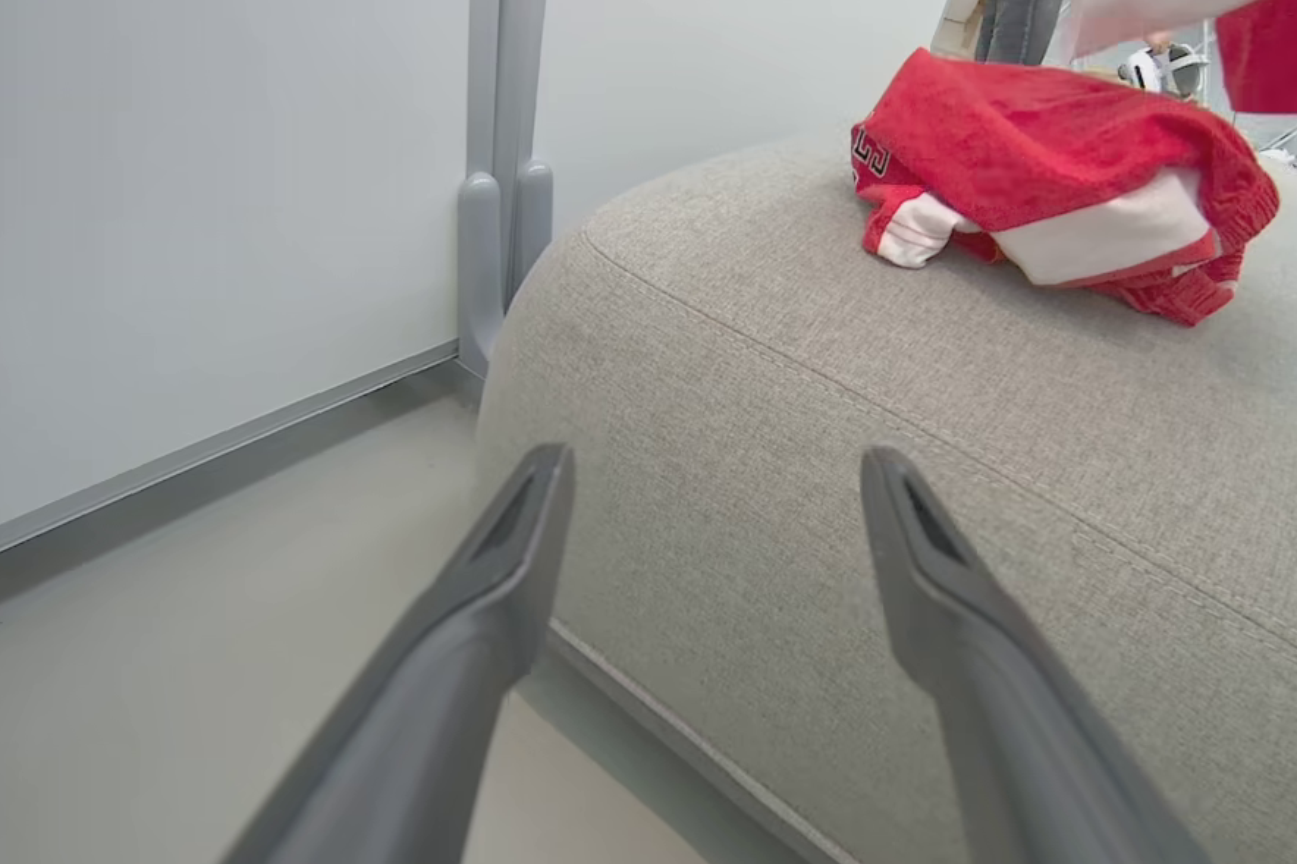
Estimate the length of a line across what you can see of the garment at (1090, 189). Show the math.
Physical span ~ 18.3 cm
Endpoints: (851, 140), (1267, 226)
Span in pixels = sqrt((1267 - 851)**2 + (226 - 140)**2) = 425 px
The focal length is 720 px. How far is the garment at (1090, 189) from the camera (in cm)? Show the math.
Distance from the camera = focal length * physical span / span in pixels = 720 * 18.3 / 425 = 31.0 cm
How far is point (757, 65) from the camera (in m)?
0.86
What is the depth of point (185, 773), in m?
0.41
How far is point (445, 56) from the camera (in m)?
0.52
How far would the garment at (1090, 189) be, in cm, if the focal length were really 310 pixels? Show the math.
Distance from the camera = focal length * physical span / span in pixels = 310 * 18.3 / 425 = 13.3 cm
